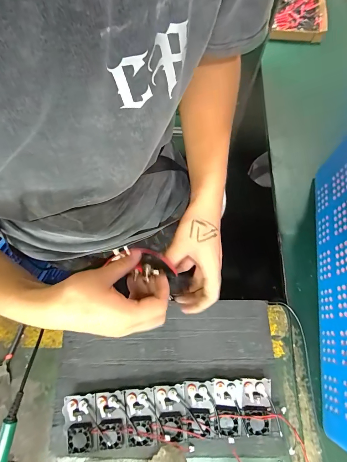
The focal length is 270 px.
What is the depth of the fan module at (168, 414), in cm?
47.4
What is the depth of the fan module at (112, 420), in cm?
46.9
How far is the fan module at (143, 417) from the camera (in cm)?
47.1
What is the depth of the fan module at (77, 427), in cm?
46.8
